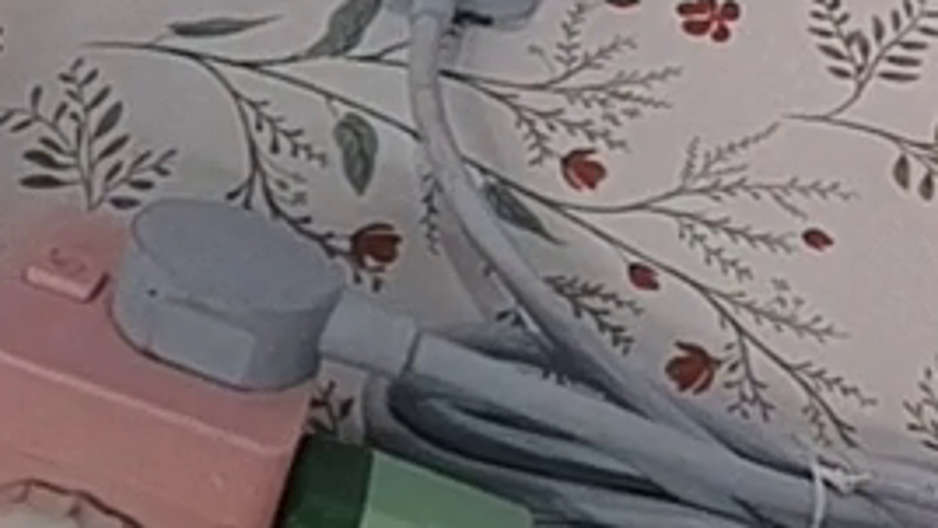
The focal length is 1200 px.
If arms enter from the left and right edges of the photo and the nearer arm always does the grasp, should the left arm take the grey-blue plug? yes
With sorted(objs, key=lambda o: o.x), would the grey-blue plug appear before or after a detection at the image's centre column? before
